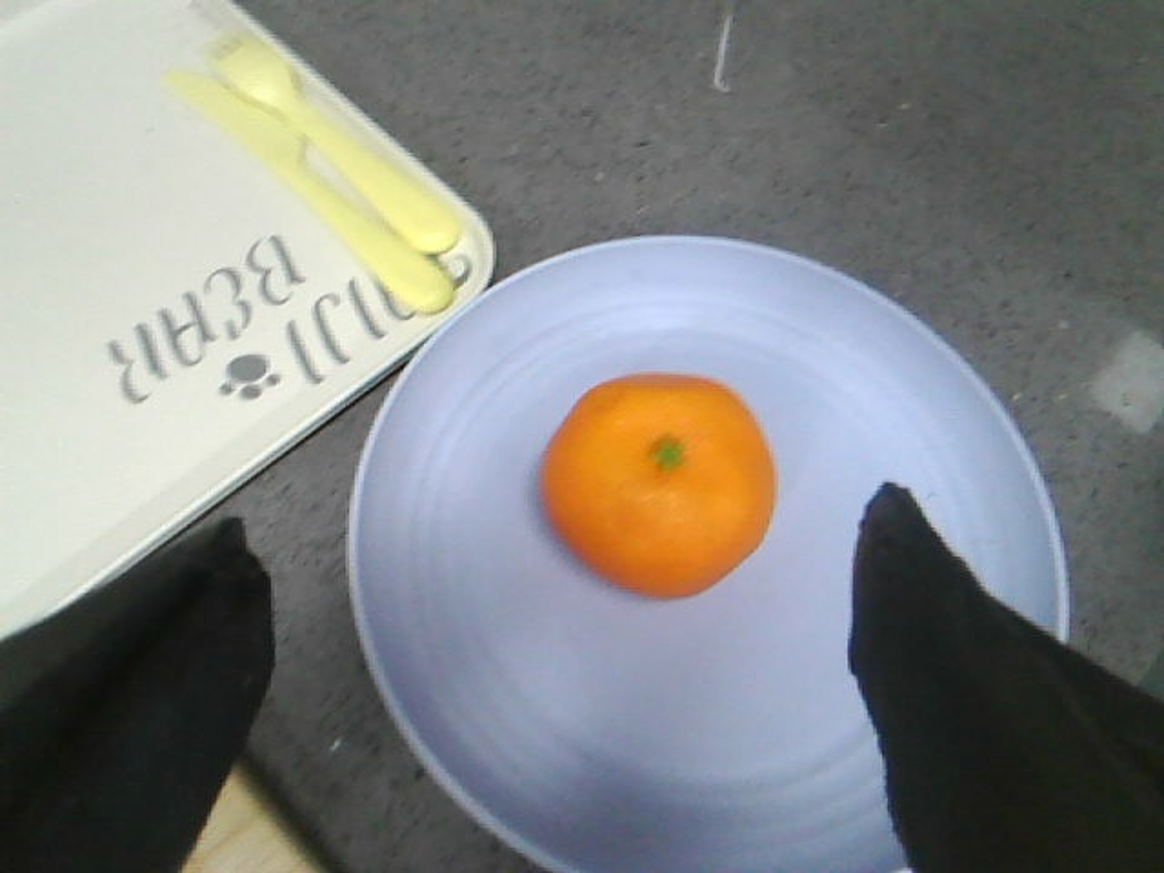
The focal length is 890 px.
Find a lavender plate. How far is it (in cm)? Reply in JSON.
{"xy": [475, 673], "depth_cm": 28.7}
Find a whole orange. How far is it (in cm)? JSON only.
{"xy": [659, 482], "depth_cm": 25.5}
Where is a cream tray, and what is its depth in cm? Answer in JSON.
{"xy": [108, 237], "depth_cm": 35.5}
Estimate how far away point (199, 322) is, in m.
0.339
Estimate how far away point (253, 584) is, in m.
0.098
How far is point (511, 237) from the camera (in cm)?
36.7
